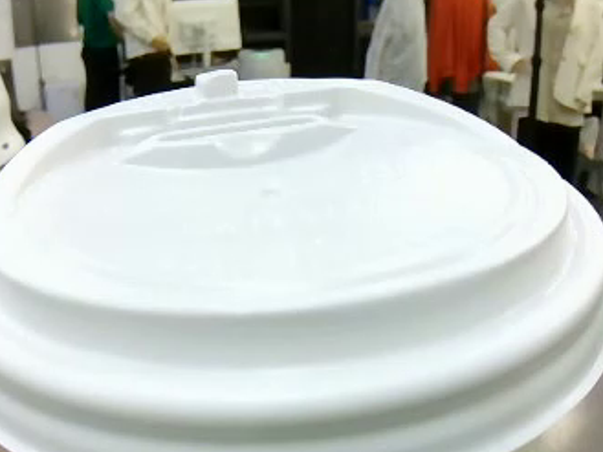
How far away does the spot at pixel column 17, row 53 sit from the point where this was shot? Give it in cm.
571.5
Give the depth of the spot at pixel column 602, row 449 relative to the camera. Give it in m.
2.043
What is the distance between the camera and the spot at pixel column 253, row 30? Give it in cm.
666.4
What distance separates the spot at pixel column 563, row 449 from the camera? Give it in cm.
205.3
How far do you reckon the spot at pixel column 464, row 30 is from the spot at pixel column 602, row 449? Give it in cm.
285.3
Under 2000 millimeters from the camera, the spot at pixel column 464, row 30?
no
